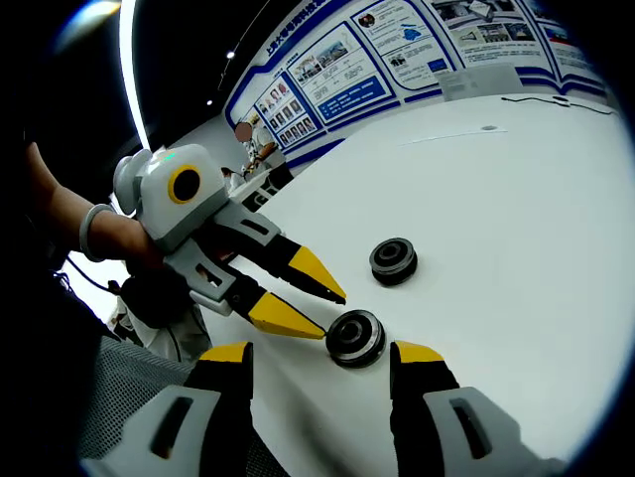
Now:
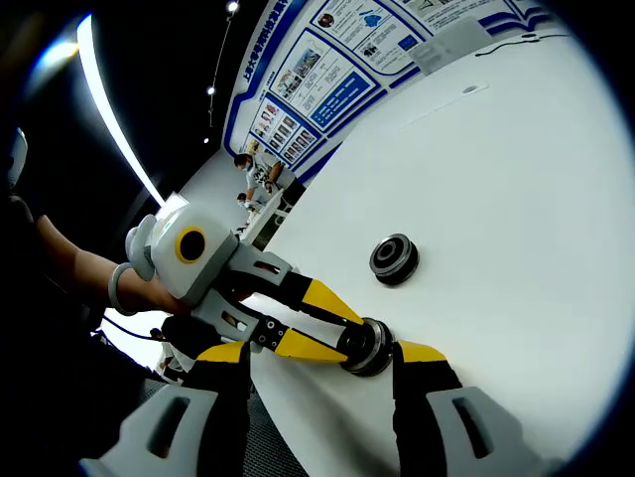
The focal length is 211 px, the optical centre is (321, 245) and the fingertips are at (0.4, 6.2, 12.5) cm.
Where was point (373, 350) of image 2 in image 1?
[370, 344]
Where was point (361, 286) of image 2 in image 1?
[358, 280]
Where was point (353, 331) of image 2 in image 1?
[348, 321]
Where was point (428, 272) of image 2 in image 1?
[427, 280]
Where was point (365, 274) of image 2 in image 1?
[360, 269]
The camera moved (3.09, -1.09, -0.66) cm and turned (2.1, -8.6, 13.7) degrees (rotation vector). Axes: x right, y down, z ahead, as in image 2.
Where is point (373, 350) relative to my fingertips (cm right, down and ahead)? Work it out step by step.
Same point in image 1: (370, 344)
Lens distortion: large, but it has little effect on this depth
Corrected for the turn = (370, 344) rotated by (-2.1, 8.6, -13.7) degrees = (431, 340)
Shift in x = 431 - 373 = 58 px
Pixels from centre = 431 - 321 = 110 px
Depth = (focal length × move right - pixels from centre × move ahead) / shift = (211 × 3.09 - 110 × (-0.66)) / 58 = (651.99 - (-72.6)) / 58 = 724.59 / 58 = 12.5 cm
Right of the camera ≈ 3.5 cm
Down from the camera ≈ 7.0 cm
From the fingertips = (right, down, depth) - fingertips = (3.5, 7.0, 12.5) - (0.4, 6.2, 12.5) = (3.1, 0.8, 0.0) cm
Between the fingers? maybe
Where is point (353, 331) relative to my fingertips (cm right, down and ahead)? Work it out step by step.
Same point in image 1: (348, 321)
Lens distortion: small
Corrected for the turn = (348, 321) rotated by (-2.1, 8.6, -13.7) degrees = (401, 320)
Shift in x = 401 - 353 = 48 px
Pixels from centre = 401 - 321 = 80 px
Depth = (focal length × move right - pixels from centre × move ahead) / shift = (211 × 3.09 - 80 × (-0.66)) / 48 = (651.99 - (-52.8)) / 48 = 704.79 / 48 = 14.7 cm
Right of the camera ≈ 2.4 cm
Down from the camera ≈ 6.4 cm
From the fingertips = (right, down, depth) - fingertips = (2.4, 6.4, 14.7) - (0.4, 6.2, 12.5) = (2.0, 0.2, 2.2) cm
Between the fingers? no
